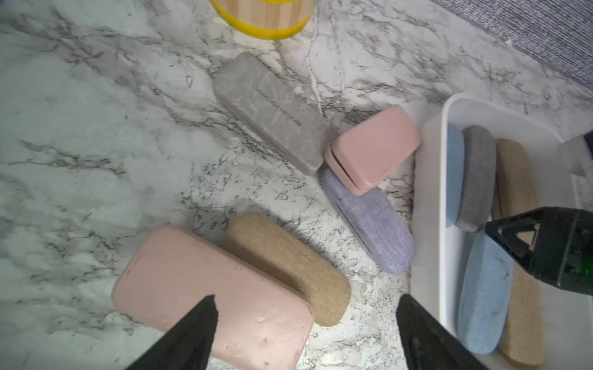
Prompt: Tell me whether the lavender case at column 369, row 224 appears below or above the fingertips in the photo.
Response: Above

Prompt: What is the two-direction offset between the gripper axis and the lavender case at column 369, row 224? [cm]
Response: Right 8 centimeters; down 6 centimeters

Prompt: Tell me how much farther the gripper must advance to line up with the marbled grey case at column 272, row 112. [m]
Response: About 0.20 meters

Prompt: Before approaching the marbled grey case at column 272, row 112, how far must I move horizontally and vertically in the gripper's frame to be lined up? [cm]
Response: Left 3 centimeters; up 5 centimeters

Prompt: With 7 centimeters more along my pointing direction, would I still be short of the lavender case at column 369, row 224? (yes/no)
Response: Yes

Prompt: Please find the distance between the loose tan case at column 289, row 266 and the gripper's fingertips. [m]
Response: About 0.13 meters

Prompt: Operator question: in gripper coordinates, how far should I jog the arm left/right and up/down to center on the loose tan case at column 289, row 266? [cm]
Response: Left 1 centimeter; down 8 centimeters

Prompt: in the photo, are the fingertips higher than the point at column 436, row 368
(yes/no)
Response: Yes

